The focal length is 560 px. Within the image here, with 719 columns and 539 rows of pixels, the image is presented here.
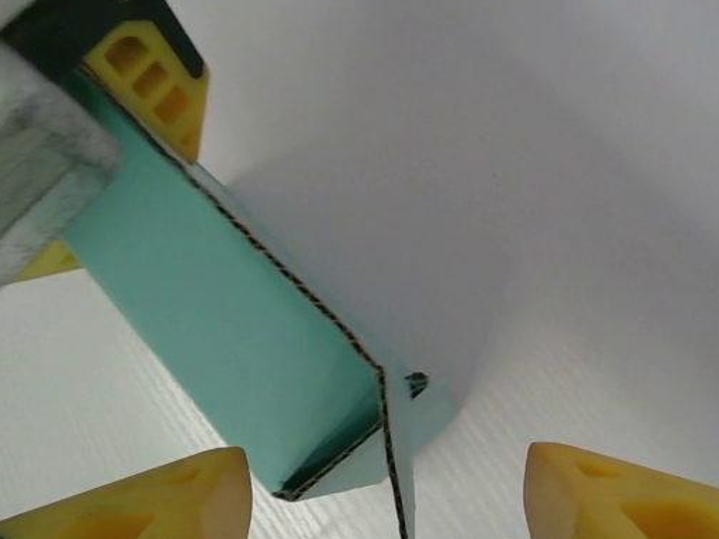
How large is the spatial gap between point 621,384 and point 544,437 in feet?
0.111

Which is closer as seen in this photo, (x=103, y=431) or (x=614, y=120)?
(x=614, y=120)

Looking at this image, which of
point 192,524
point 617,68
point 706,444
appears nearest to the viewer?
point 192,524

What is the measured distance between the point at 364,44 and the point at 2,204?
20.9 cm

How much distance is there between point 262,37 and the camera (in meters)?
0.277

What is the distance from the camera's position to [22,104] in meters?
0.074

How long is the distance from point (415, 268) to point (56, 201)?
0.160m

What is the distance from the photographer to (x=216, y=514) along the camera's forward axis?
3.08 inches

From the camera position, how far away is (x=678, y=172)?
20.7cm

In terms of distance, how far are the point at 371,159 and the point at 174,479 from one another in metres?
0.186

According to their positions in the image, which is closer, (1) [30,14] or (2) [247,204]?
(1) [30,14]

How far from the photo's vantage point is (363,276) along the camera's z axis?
0.237 meters

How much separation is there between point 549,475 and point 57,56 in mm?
95

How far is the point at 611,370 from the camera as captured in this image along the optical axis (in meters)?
0.201

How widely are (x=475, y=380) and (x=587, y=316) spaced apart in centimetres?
4.9

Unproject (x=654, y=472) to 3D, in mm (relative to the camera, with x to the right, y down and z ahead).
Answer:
(42, 29, 78)

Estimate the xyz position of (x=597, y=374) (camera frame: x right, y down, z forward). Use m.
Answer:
(0.088, 0.039, 0.202)

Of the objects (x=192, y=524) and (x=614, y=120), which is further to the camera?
(x=614, y=120)

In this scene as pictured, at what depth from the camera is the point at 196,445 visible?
245mm

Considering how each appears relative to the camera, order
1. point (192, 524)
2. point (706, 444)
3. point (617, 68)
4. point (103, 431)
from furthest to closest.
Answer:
1. point (103, 431)
2. point (617, 68)
3. point (706, 444)
4. point (192, 524)

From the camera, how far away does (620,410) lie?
197 millimetres

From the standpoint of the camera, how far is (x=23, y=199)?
0.083m

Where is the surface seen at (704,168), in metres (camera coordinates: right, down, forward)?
(0.131, -0.038, 0.204)
